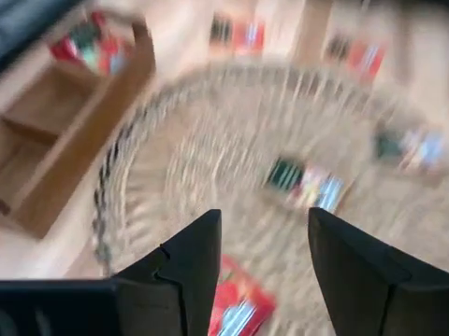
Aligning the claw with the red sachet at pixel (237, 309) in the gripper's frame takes 1.2 centimetres left and 12.6 centimetres down.
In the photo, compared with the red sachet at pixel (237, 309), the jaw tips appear higher.
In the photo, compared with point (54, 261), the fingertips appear higher.
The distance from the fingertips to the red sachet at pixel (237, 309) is 15.4 centimetres.
